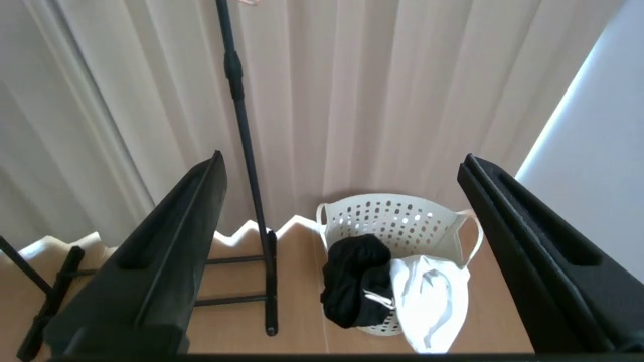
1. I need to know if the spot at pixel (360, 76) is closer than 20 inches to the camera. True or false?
False
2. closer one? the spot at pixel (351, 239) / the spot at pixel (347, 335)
The spot at pixel (351, 239) is closer to the camera.
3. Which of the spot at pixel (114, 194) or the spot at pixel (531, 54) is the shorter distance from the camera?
Going with the spot at pixel (531, 54).
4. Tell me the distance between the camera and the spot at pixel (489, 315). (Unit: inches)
Looks like 44.4 inches.
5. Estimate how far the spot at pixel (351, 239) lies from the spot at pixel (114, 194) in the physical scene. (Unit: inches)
My estimate is 34.2 inches.
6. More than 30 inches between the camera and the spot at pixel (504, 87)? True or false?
True
